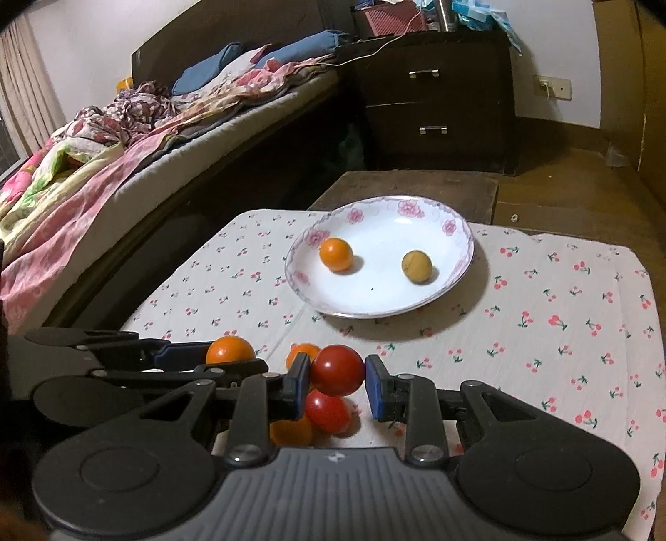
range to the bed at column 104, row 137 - 478 millimeters
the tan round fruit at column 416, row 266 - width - 28 millimeters
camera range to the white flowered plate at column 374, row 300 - 281 millimeters
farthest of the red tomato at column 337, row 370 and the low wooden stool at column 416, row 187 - the low wooden stool
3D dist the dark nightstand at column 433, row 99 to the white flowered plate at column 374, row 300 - 858 millimeters
